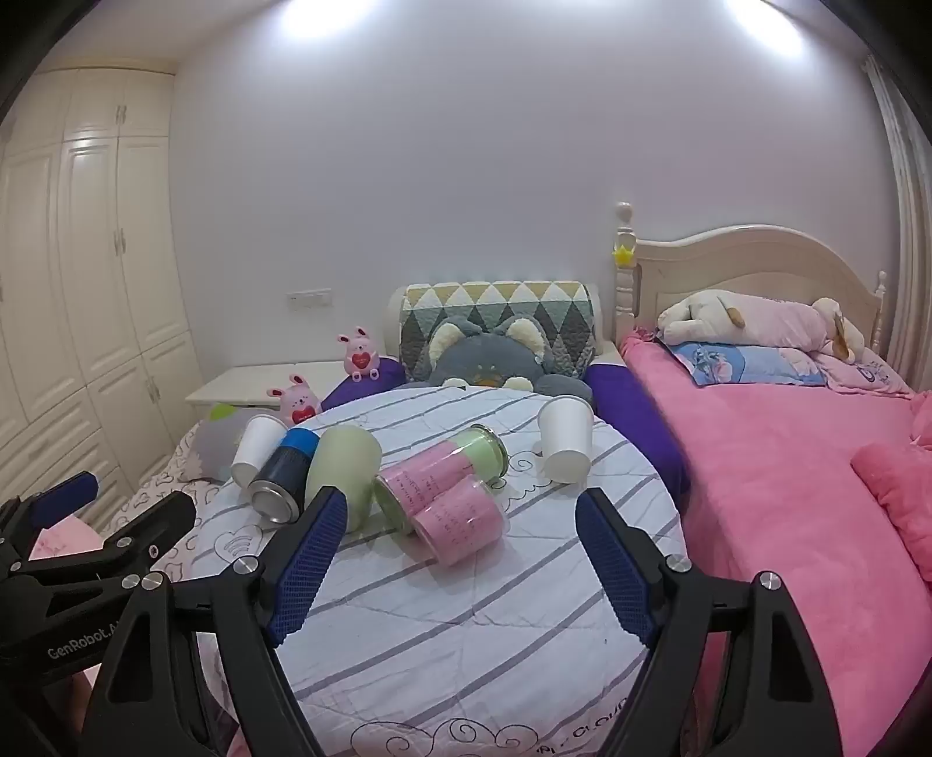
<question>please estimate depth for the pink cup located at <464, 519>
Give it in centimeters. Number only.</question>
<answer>28.0</answer>
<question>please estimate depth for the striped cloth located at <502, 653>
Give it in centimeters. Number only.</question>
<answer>20.7</answer>
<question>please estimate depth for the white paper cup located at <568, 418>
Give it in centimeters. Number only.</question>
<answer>39.0</answer>
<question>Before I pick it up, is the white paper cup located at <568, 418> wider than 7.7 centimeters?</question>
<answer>No</answer>
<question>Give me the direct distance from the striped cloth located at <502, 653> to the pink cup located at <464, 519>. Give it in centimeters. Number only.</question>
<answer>11.4</answer>
